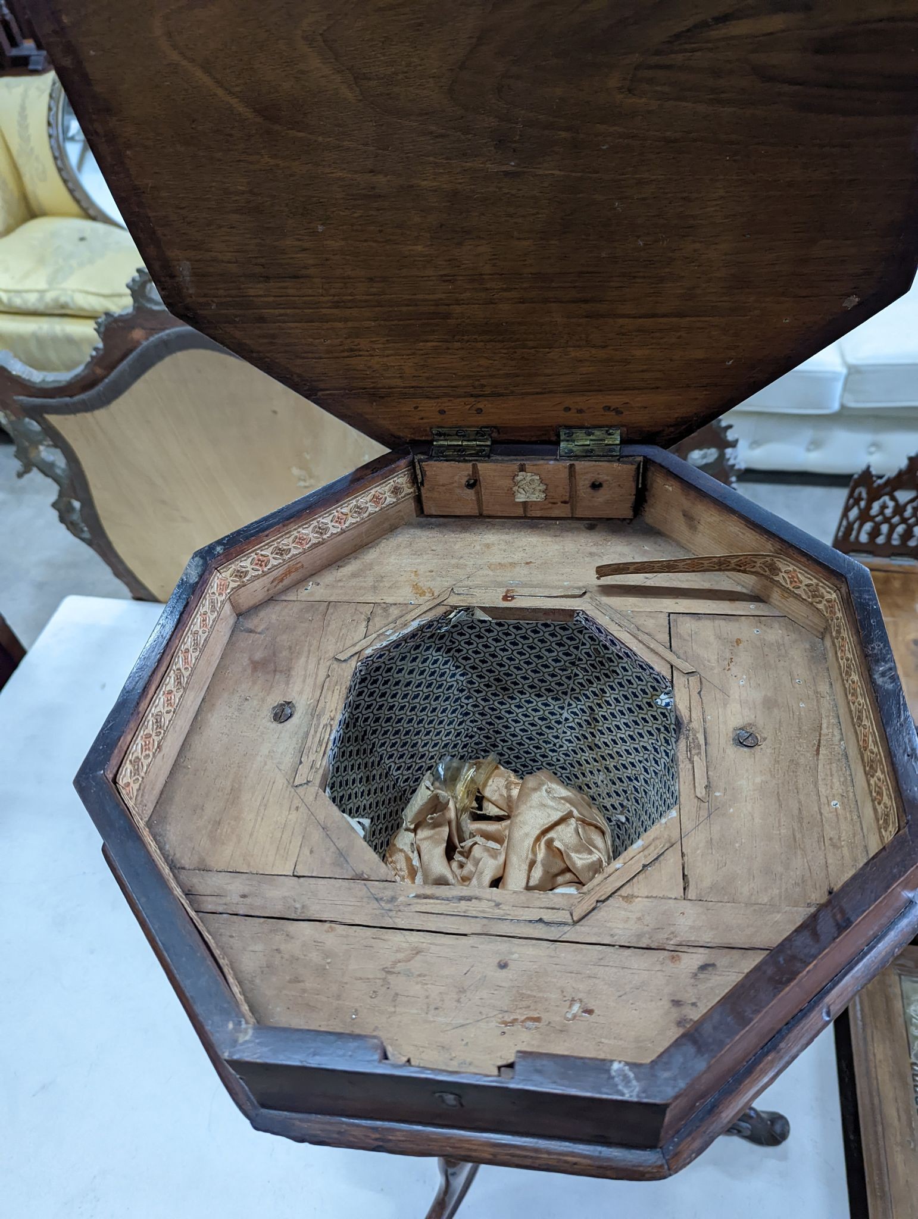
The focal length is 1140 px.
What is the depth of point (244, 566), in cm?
66.1
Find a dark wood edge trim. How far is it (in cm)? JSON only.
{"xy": [467, 1146], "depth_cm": 50.7}
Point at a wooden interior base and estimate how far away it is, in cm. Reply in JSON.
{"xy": [499, 940], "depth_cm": 54.1}
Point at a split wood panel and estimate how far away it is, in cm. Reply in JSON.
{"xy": [474, 987], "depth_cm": 52.6}
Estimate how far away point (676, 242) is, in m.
0.560
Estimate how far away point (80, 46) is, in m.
0.519
